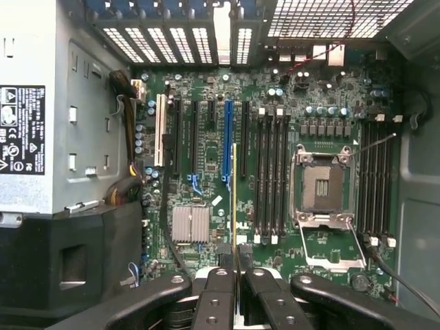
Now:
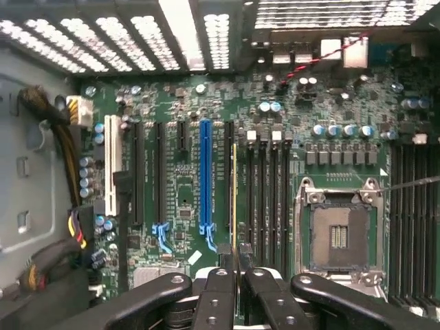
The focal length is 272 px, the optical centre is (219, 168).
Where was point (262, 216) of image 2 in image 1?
[267, 171]
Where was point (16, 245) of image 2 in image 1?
[103, 176]
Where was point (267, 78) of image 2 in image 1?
[274, 72]
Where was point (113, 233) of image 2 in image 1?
[157, 181]
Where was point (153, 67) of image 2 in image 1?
[193, 61]
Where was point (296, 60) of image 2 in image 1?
[295, 59]
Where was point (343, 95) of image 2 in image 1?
[328, 85]
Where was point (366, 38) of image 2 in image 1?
[343, 46]
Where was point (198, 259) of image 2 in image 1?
[219, 202]
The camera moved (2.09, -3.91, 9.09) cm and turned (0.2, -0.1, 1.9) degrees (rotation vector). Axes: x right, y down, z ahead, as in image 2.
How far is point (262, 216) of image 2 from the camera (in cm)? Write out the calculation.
Same point in image 1: (267, 171)
Lens distortion: small
Without the rotation = (267, 171) rotated by (-0.2, 0.1, -1.9) degrees = (268, 170)
Shift in y = 170 − 216 = -46 px
Pixels from centre = 170 − 168 = 2 px
Depth = (focal length × move down − pixels from centre × move ahead) ÷ shift = (272 × (-3.91) − 2 × 9.09) ÷ (-46) = (-1063.52 − 18.18) ÷ (-46) = -1081.7 ÷ (-46) = 23.5 cm
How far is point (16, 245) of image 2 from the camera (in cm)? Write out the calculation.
Same point in image 1: (103, 176)
Lens distortion: small
Without the rotation = (103, 176) rotated by (-0.2, 0.1, -1.9) degrees = (104, 181)
Shift in x = 104 − 16 = 88 px
Pixels from centre = 104 − 219 = -115 px
Depth = (focal length × move right − pixels from centre × move ahead) ÷ shift = (272 × 2.09 − (-115) × 9.09) ÷ 88 = (568.48 − (-1045.35)) ÷ 88 = 1613.83 ÷ 88 = 18.3 cm
